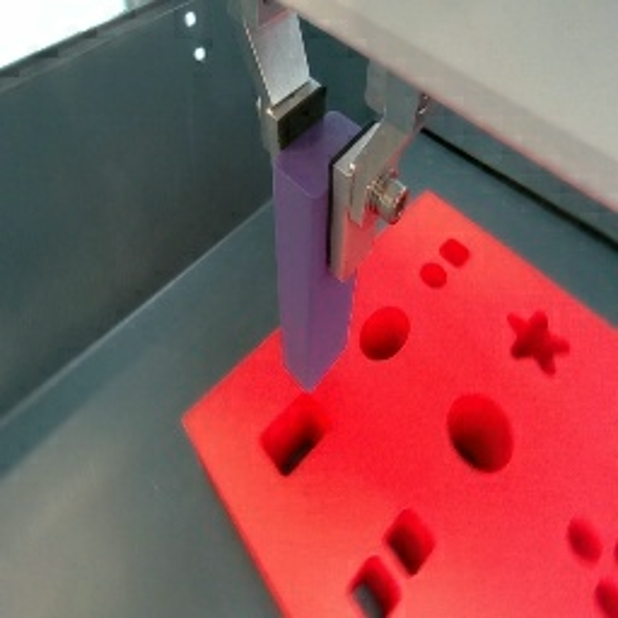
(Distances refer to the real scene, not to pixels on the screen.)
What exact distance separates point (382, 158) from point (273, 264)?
0.780ft

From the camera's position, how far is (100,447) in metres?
0.261

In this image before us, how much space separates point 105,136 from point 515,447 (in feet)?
0.992

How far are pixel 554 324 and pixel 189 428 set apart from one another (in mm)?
230

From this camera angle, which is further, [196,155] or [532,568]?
[196,155]

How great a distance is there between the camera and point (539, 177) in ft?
1.182

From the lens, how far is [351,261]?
0.137 meters

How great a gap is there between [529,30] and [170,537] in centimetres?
25.1

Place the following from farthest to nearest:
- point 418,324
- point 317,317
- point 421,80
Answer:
point 418,324 > point 317,317 > point 421,80

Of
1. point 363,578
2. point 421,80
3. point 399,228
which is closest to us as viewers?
point 421,80

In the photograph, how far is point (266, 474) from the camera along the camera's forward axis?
0.199m

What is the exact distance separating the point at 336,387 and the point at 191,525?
0.370ft

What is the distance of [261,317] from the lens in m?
0.311

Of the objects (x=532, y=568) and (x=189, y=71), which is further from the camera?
(x=189, y=71)

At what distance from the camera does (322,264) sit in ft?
0.467

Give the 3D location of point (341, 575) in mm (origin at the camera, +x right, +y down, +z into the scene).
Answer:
(18, 94, 175)

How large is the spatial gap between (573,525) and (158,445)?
246 mm

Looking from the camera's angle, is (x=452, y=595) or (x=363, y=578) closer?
(x=452, y=595)

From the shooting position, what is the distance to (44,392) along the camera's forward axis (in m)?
0.283

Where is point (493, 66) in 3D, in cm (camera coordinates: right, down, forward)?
(3.3, -3.2, 6.5)

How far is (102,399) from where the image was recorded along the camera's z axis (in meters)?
0.279

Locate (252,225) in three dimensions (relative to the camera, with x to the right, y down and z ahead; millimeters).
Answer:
(-48, -60, 363)

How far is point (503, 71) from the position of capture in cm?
6.4
